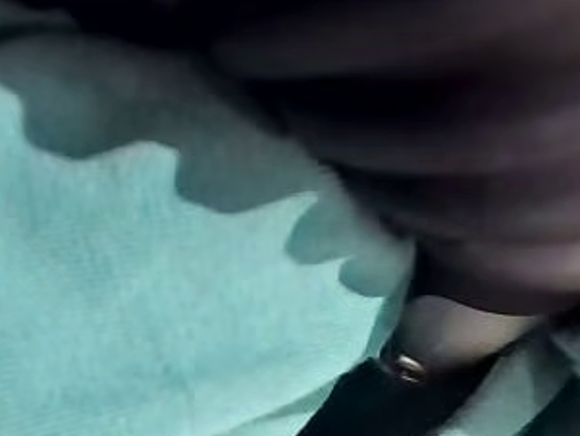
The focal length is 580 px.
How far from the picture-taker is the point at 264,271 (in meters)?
0.066

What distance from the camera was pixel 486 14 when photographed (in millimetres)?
58

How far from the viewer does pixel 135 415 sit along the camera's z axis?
63mm

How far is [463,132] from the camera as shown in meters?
0.065

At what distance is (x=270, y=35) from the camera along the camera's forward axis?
0.067m

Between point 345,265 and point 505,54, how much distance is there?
0.082 ft

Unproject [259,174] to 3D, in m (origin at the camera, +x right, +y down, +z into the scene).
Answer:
(-0.004, -0.005, 0.066)

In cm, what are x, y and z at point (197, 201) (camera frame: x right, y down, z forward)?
(-1.0, -0.2, 6.4)

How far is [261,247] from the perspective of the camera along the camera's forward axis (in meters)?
0.065

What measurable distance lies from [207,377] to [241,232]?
1.7 cm

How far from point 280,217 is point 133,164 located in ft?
0.056

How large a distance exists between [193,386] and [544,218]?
43mm

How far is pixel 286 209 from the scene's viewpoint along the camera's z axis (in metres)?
0.066

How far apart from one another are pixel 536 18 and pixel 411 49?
11 millimetres

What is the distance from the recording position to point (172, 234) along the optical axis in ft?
0.211

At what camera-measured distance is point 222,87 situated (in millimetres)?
68

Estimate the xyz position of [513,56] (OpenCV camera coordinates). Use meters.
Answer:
(0.020, -0.014, 0.060)
